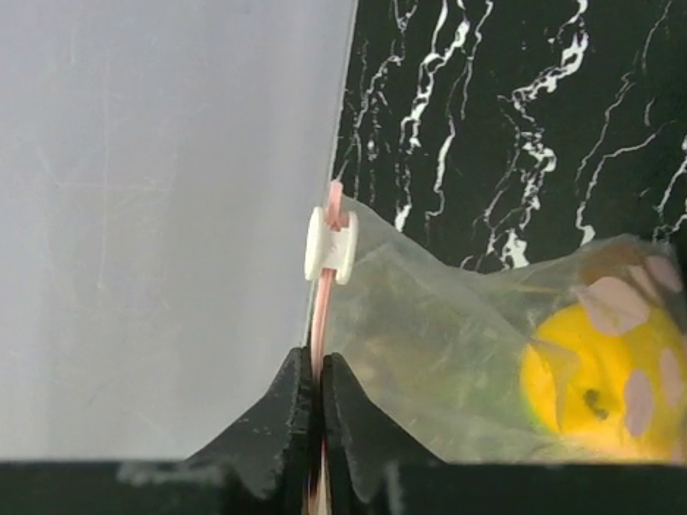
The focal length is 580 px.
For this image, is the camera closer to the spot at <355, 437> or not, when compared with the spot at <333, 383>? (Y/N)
Y

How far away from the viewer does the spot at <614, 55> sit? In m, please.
0.390 m

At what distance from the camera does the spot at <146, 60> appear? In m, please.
0.530 m

